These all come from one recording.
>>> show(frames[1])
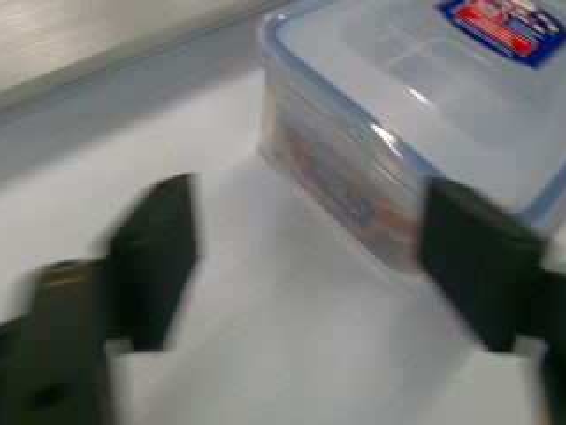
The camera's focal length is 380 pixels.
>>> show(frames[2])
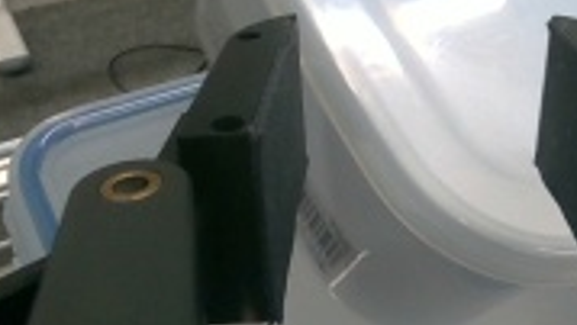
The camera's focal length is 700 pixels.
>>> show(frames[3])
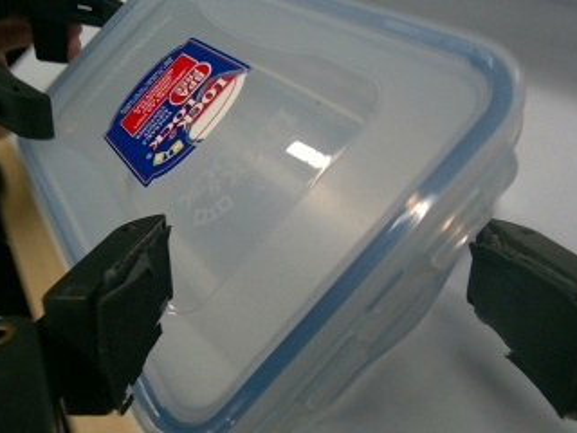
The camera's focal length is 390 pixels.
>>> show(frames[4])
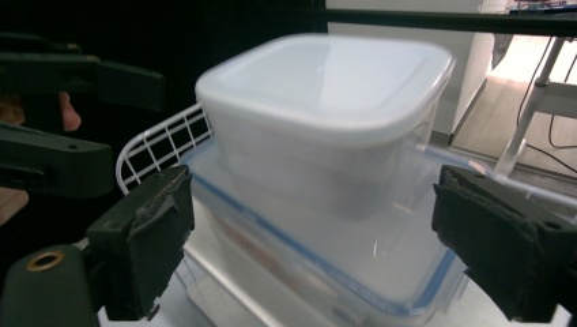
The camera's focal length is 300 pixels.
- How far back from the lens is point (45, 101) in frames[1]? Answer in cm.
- 19.6 cm
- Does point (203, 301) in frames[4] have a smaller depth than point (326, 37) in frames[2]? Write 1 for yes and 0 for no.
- 0
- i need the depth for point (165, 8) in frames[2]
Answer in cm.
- 166.4 cm
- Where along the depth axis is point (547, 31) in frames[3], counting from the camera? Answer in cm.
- 16.3 cm
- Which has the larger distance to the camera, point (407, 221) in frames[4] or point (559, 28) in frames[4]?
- point (559, 28) in frames[4]
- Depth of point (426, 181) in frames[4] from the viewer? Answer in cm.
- 17.9 cm
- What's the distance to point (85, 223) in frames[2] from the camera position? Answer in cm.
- 7.3 cm
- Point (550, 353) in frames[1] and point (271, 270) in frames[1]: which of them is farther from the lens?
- point (271, 270) in frames[1]
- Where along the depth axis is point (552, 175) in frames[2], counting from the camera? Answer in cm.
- 10.6 cm
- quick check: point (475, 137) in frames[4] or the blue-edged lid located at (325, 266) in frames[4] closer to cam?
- the blue-edged lid located at (325, 266) in frames[4]
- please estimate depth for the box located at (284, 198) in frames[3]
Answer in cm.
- 10.4 cm
